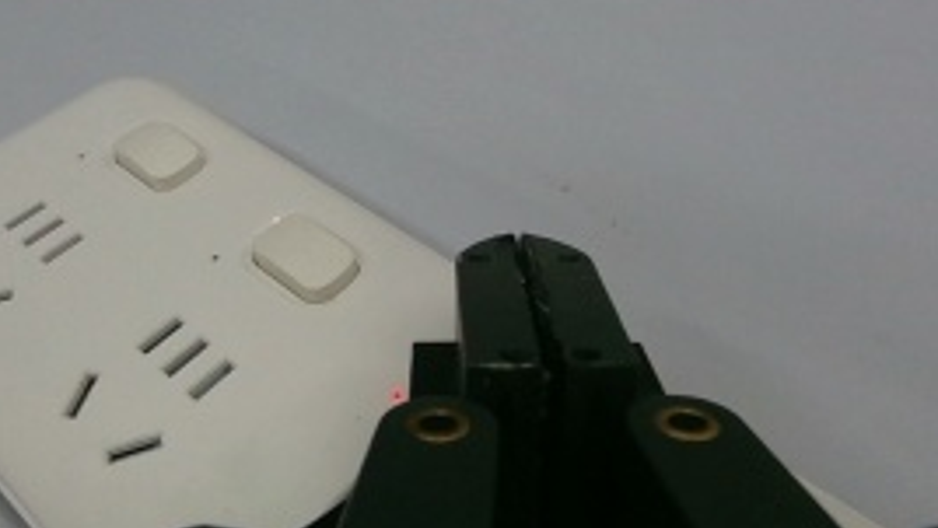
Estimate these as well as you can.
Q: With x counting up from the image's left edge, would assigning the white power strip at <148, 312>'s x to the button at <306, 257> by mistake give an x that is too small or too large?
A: Too small.
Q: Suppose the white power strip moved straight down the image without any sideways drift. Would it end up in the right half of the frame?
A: No.
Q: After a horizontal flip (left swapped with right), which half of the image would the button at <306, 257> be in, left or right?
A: Right.
